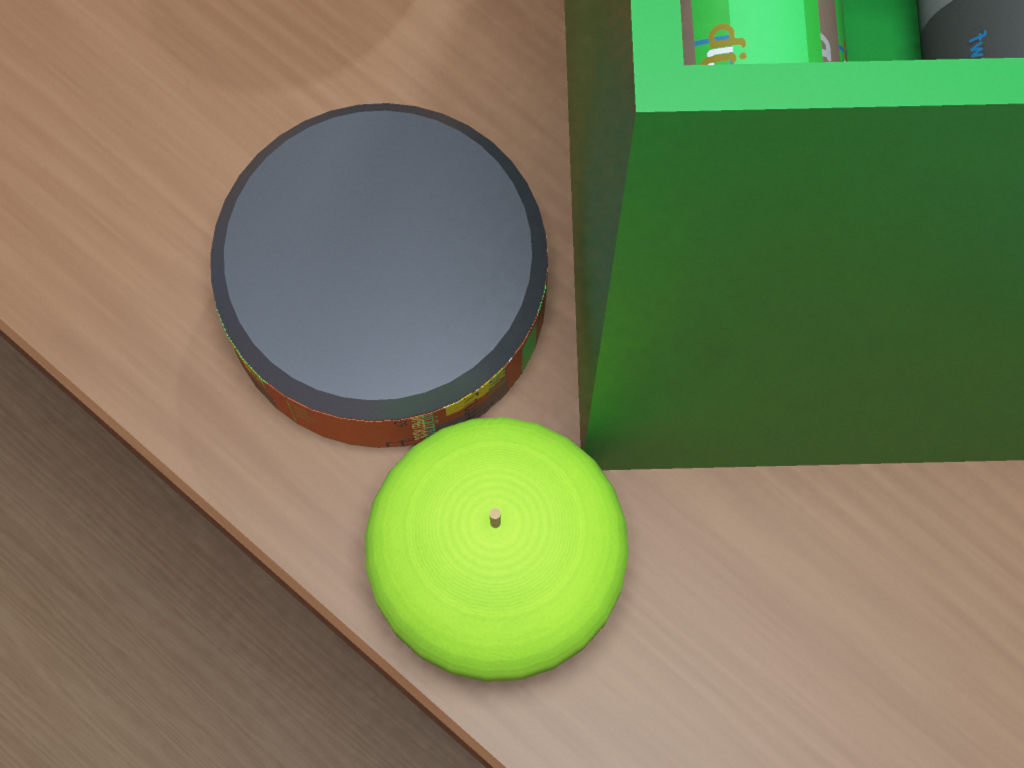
Where along the depth axis is the spot at pixel (488, 473), counting from the camera?
41.8 cm

what depth is the spot at pixel (493, 510) at
40.3 cm

How long would a straight line from the can at (381, 273) to the spot at pixel (488, 473) be?
6.6 cm

Give the depth of the can at (381, 273) relative to the camera.
45.5 cm

Compute the depth of the spot at pixel (172, 588) in camera coordinates.
107.6 cm

